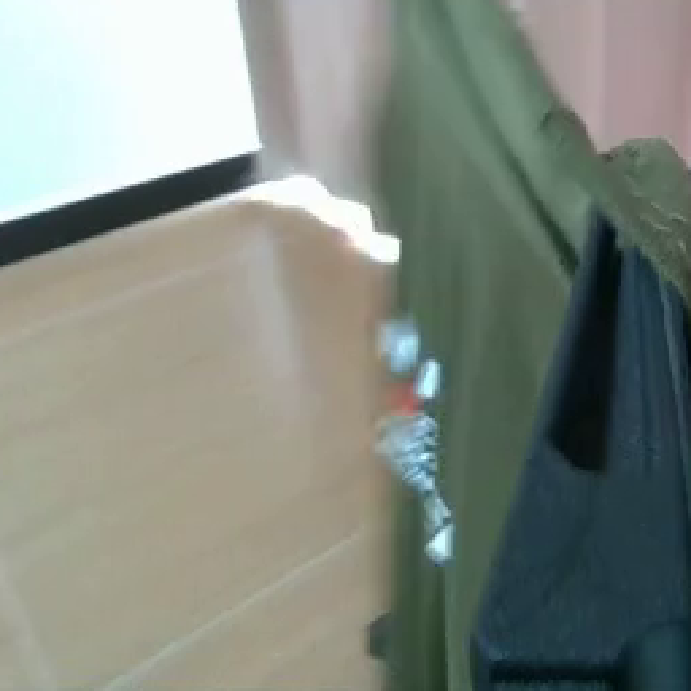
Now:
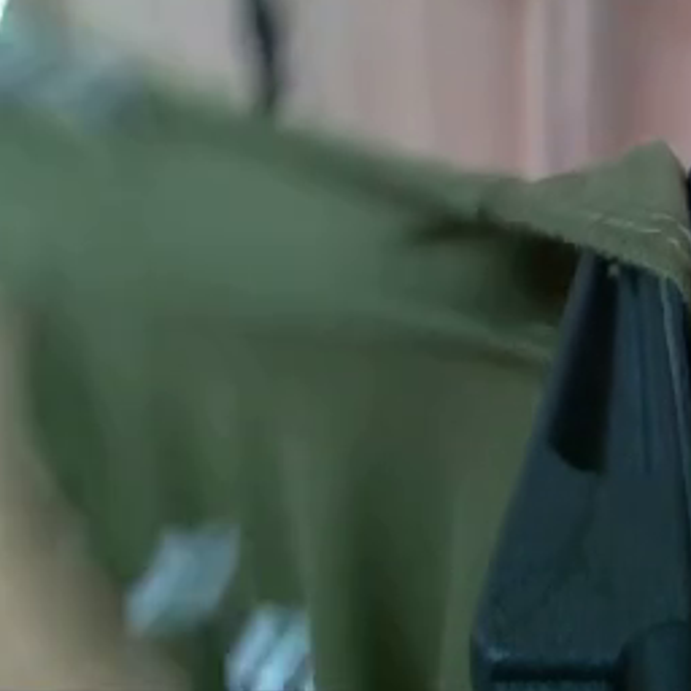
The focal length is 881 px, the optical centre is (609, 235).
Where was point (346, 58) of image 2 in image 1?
[528, 8]
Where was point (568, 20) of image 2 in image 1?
out of view
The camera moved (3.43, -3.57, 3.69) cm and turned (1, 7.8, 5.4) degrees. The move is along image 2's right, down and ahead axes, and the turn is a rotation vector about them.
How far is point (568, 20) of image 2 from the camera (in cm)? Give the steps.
Same point in image 1: out of view, so can't triangulate
Estimated depth ≈ 83.0 cm
